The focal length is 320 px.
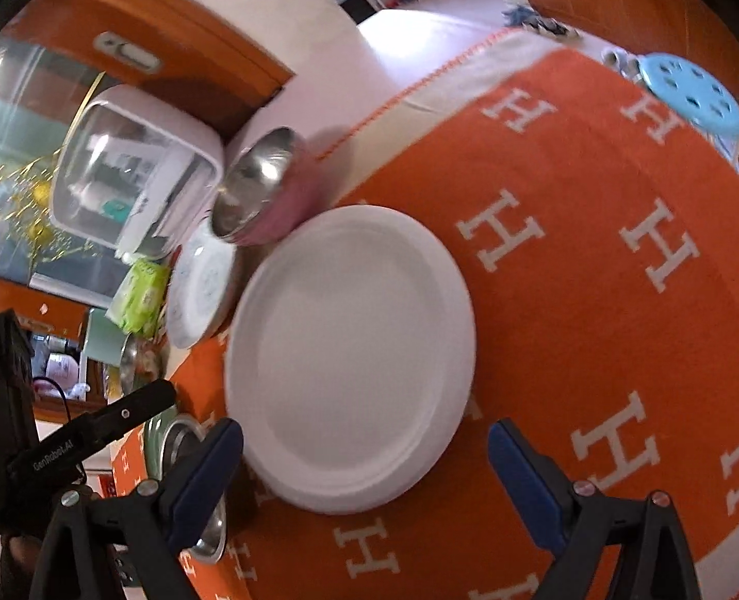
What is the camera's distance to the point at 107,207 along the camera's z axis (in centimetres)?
40.4

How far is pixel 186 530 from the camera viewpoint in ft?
0.197

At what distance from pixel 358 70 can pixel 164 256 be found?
47.5 cm

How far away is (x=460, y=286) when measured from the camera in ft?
0.573

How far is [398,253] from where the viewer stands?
0.215 m

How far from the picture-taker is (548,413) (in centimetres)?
14.2

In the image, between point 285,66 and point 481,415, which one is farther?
point 285,66

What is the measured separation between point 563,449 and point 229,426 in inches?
6.38

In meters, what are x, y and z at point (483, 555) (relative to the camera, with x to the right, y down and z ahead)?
(0.069, 0.148, 0.130)

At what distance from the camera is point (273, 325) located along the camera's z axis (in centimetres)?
27.6

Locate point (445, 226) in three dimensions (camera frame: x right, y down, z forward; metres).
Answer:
(0.053, -0.052, 0.212)

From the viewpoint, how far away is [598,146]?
0.525 feet

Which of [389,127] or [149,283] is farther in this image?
[149,283]

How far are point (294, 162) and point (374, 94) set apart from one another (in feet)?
0.528

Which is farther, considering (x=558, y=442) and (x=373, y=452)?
(x=373, y=452)

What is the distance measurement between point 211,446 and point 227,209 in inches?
10.11

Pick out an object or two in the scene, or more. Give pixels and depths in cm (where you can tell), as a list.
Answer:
- patterned white plate [201,286]: 37.7 cm
- large white plate [349,353]: 22.3 cm
- green tissue pack [140,297]: 44.5 cm
- white dish cabinet [132,168]: 38.1 cm
- wide steel bowl [212,535]
- blue stool [689,96]

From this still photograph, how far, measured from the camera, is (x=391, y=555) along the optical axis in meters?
0.159
